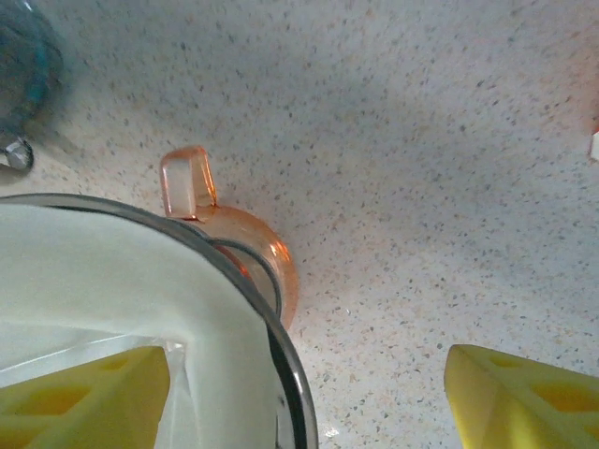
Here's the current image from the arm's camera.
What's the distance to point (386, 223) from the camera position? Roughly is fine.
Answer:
Point (386, 223) sits about 24 cm away.
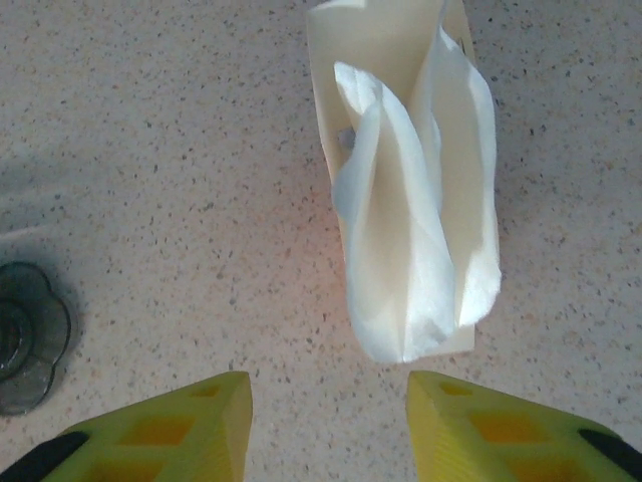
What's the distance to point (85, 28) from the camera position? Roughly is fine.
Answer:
Point (85, 28) sits about 28 cm away.
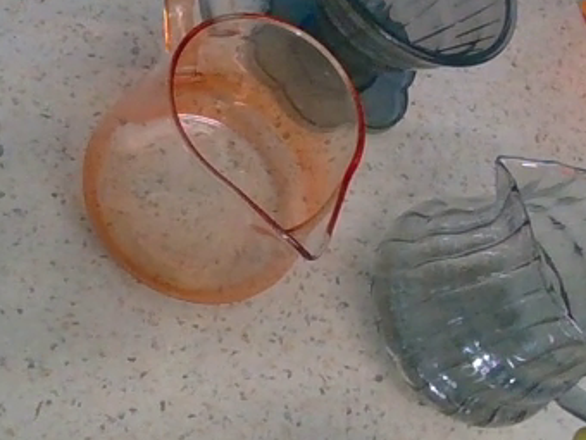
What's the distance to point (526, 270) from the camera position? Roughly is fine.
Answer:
Point (526, 270) sits about 26 cm away.
